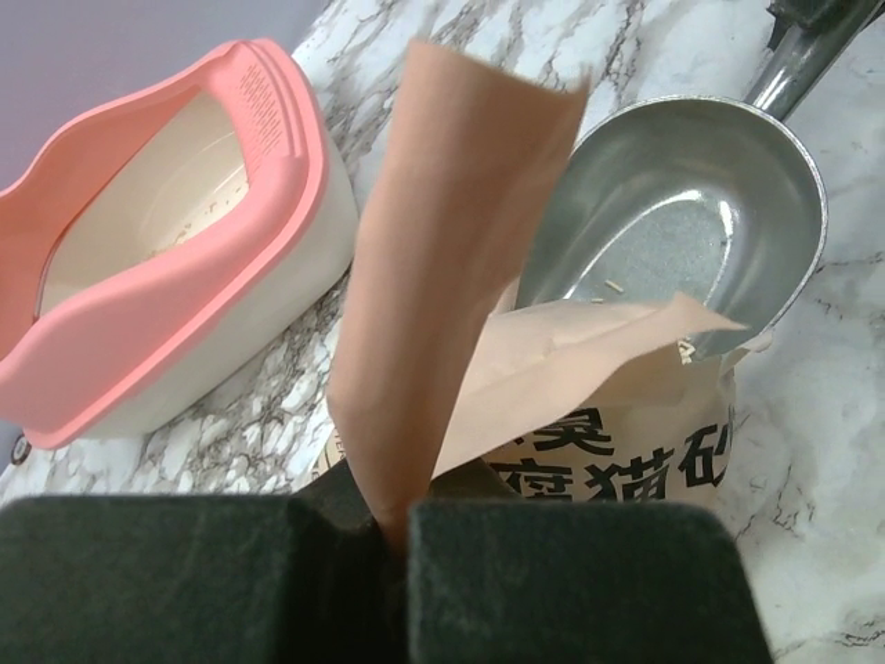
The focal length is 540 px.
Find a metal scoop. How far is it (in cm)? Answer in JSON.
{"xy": [689, 194], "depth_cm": 18.5}
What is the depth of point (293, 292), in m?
0.406
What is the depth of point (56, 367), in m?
0.379
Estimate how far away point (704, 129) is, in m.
0.165
